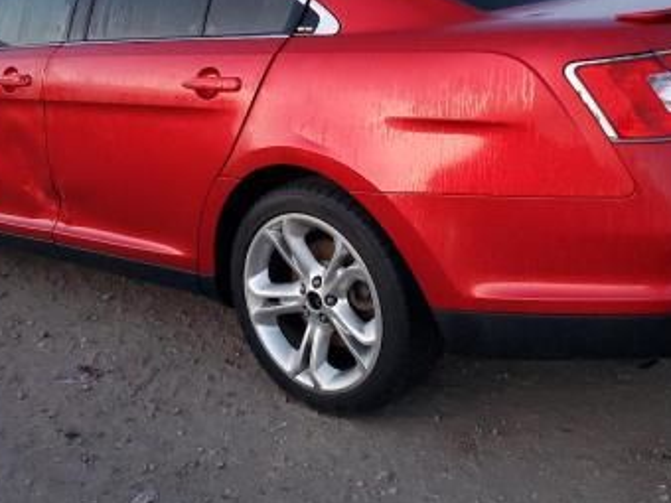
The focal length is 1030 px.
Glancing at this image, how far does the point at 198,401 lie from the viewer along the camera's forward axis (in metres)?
3.44

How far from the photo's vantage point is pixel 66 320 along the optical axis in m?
4.17

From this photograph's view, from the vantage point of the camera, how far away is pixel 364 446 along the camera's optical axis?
309 centimetres

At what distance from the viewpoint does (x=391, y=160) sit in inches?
109

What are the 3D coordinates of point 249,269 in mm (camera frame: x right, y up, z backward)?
(-275, -55, -3298)

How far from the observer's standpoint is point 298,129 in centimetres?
295

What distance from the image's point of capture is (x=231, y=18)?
10.8 feet

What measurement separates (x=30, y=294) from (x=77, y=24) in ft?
4.22

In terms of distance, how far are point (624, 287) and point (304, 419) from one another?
1.17m

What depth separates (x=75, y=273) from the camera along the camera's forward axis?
4713mm

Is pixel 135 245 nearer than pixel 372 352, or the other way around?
pixel 372 352

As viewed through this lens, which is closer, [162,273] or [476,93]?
[476,93]

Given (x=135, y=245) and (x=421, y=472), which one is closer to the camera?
(x=421, y=472)

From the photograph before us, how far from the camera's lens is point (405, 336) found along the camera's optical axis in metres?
2.94

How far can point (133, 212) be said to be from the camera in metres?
3.62

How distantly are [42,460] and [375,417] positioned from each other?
1.01 m

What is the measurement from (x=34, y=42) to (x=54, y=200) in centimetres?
64

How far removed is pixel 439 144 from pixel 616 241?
514 mm

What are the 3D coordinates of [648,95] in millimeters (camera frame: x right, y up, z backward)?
(754, 376, -2467)

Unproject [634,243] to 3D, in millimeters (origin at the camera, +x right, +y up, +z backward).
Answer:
(721, 21, -2499)

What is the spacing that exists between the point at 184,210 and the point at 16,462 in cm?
94
